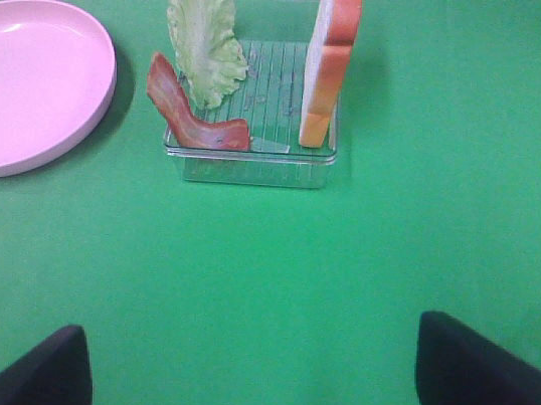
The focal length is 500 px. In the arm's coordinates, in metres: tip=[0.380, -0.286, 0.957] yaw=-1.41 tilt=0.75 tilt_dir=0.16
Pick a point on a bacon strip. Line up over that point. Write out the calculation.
Bacon strip: pixel (195, 133)
Spot straight below the gripper: (235, 402)
Offset right in the image ≈ -0.032 m
Offset up in the image ≈ 0.191 m
Image right, in the arm's axes = (cos(yaw), sin(yaw)) = (cos(-1.41), sin(-1.41)) = (0.160, -0.987)
Image up, in the arm's axes = (-sin(yaw), cos(yaw)) = (0.987, 0.160)
Move = offset right × image right + offset up × image up = -0.032 × (0.160, -0.987) + 0.191 × (0.987, 0.160) = (0.183, 0.062) m
Target = tip + move = (0.380, -0.286) + (0.183, 0.062) = (0.563, -0.224) m
Length of the move = √(0.183² + 0.062²) = 0.193 m
Lined up before the move (within 0.02 m)? 0.193 ≥ 0.02, so no
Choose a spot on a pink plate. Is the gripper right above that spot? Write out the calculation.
Pink plate: pixel (20, 70)
Spot straight below the gripper: (235, 402)
Offset right in the image ≈ -0.196 m
Offset up in the image ≈ 0.285 m
Image right, in the arm's axes = (cos(yaw), sin(yaw)) = (cos(-1.41), sin(-1.41)) = (0.160, -0.987)
Image up, in the arm's axes = (-sin(yaw), cos(yaw)) = (0.987, 0.160)
Move = offset right × image right + offset up × image up = -0.196 × (0.160, -0.987) + 0.285 × (0.987, 0.160) = (0.250, 0.239) m
Target = tip + move = (0.380, -0.286) + (0.250, 0.239) = (0.630, -0.047) m
Length of the move = √(0.250² + 0.239²) = 0.346 m
Lined up (within 0.02 m)? 0.346 ≥ 0.02, so no
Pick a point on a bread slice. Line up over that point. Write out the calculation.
Bread slice: pixel (338, 15)
Spot straight below the gripper: (235, 402)
Offset right in the image ≈ 0.057 m
Offset up in the image ≈ 0.206 m
Image right, in the arm's axes = (cos(yaw), sin(yaw)) = (cos(-1.41), sin(-1.41)) = (0.160, -0.987)
Image up, in the arm's axes = (-sin(yaw), cos(yaw)) = (0.987, 0.160)
Move = offset right × image right + offset up × image up = 0.057 × (0.160, -0.987) + 0.206 × (0.987, 0.160) = (0.212, -0.023) m
Target = tip + move = (0.380, -0.286) + (0.212, -0.023) = (0.592, -0.309) m
Length of the move = √(0.212² + (-0.023)²) = 0.213 m
Lined up before the move (within 0.02 m)? 0.213 ≥ 0.02, so no
